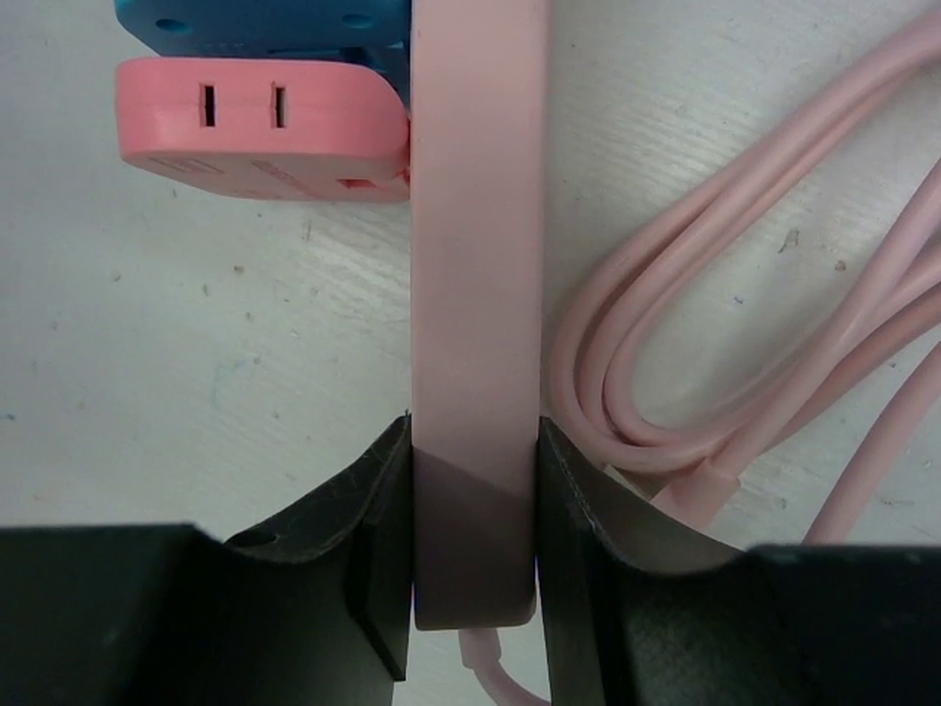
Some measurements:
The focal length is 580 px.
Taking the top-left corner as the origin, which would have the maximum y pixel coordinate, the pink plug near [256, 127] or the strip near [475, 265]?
The strip.
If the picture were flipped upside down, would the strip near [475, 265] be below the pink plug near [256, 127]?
No.
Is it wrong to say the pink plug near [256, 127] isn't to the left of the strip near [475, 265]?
Yes.
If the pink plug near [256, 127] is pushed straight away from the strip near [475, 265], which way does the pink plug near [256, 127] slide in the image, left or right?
Left.
